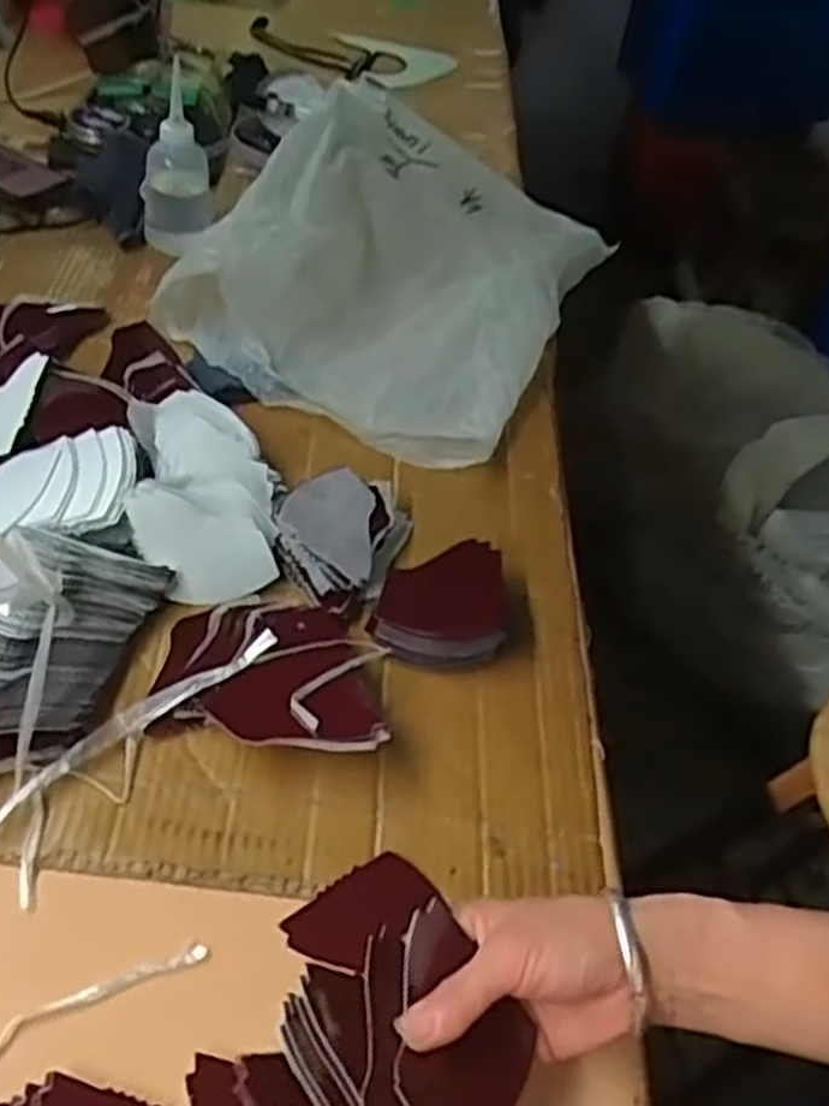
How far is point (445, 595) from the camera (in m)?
0.610
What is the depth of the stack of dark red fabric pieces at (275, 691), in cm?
57.2
